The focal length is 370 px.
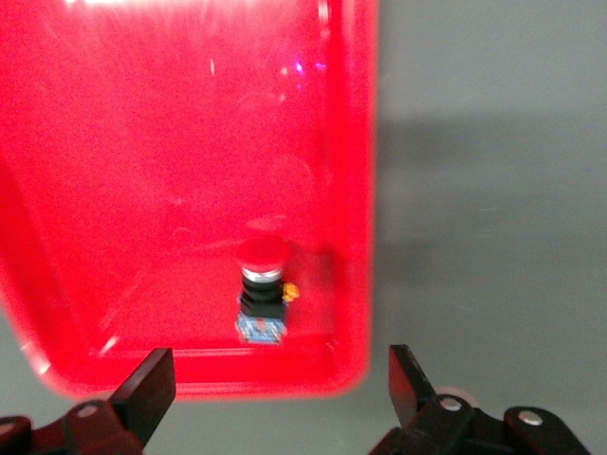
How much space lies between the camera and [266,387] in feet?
0.97

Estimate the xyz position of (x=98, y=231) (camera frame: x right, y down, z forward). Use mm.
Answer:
(-150, 0, 264)

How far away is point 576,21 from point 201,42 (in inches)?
8.29

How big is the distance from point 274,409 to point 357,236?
0.650ft

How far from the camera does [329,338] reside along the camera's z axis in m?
0.30

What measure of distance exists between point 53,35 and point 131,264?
15.3 centimetres

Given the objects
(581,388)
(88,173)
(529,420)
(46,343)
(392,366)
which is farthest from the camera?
(581,388)

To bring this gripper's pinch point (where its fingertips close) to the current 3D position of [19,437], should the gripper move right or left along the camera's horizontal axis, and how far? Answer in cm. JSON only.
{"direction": "left", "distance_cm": 6.4}

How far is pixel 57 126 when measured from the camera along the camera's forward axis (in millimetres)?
232

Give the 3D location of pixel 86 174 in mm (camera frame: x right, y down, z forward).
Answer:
(-148, -38, 245)

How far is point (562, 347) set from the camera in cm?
30.2

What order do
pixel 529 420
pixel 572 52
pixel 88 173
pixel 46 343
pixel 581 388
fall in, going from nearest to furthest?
pixel 529 420 → pixel 572 52 → pixel 88 173 → pixel 46 343 → pixel 581 388

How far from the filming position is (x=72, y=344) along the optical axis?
0.999ft

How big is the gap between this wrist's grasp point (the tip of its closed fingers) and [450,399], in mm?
80

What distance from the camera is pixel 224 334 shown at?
30.2 cm

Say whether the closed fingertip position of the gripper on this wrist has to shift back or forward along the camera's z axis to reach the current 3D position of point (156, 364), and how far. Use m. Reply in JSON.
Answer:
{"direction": "back", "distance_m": 0.030}

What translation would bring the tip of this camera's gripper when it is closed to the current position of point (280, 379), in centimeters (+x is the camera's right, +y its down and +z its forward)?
(-1.1, 5.9, 13.5)

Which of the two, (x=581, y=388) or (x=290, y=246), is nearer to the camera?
(x=290, y=246)

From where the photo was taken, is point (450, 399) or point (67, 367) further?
point (67, 367)

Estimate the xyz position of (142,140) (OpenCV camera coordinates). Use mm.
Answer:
(-105, -58, 235)

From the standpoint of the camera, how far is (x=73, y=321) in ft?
0.98

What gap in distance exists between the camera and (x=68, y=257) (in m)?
0.27

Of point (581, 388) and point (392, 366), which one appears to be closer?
point (392, 366)

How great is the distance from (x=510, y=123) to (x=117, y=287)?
0.30 metres

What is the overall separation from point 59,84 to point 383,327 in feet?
0.92

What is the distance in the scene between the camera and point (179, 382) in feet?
0.99

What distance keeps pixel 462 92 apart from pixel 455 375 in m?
0.23
